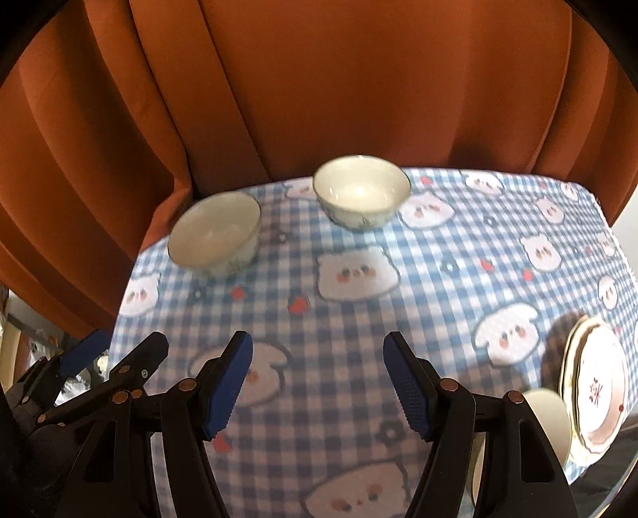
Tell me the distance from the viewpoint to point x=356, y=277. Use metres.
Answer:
The depth is 0.297 metres.
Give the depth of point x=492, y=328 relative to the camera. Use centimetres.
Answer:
About 23.6 centimetres from the camera.
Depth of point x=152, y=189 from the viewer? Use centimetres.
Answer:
The camera is 40.2 centimetres from point x=152, y=189.
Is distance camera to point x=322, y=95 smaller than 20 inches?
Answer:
yes
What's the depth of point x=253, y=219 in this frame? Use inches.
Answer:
I'd say 11.5 inches.
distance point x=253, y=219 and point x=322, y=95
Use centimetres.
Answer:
Estimated: 21.0 centimetres.
